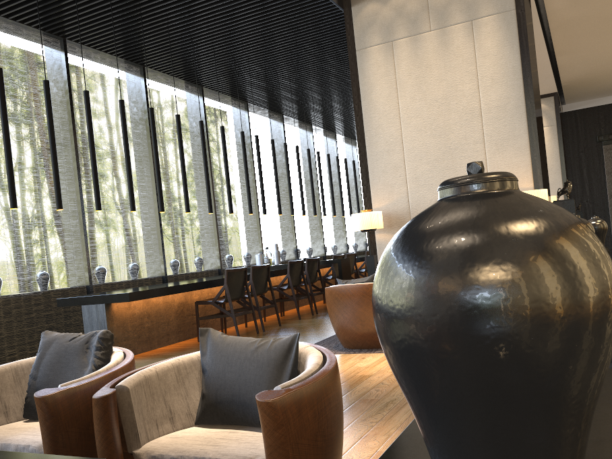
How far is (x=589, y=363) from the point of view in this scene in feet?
2.21

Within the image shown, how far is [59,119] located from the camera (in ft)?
24.6

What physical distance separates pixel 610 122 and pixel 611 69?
336 cm

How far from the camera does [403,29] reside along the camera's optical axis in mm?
7395

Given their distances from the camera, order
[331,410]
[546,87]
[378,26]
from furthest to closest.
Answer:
[546,87], [378,26], [331,410]

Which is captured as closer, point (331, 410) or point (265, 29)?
point (331, 410)

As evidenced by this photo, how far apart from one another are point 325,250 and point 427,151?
7.44 metres

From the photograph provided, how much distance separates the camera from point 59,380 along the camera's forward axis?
2.38 meters

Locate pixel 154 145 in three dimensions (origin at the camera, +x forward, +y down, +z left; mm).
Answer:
(7190, -1008, 1815)

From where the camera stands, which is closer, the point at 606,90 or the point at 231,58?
the point at 231,58

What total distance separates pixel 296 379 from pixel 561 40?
458 inches

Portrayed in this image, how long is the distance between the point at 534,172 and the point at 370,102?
2.16 meters

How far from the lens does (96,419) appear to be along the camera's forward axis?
1818 millimetres

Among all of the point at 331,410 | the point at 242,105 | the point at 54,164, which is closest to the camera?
the point at 331,410

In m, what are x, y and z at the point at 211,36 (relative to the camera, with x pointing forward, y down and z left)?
(8.15, -2.59, 1.27)

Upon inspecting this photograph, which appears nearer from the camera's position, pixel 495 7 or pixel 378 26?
pixel 495 7

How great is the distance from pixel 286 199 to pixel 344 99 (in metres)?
2.44

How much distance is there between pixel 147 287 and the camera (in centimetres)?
705

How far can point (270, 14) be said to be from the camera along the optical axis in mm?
7649

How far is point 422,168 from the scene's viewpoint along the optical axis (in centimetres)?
730

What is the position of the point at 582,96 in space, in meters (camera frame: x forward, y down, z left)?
(16.76, -3.66, -7.62)

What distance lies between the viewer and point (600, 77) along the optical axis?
1481cm

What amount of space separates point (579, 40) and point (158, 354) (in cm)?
998
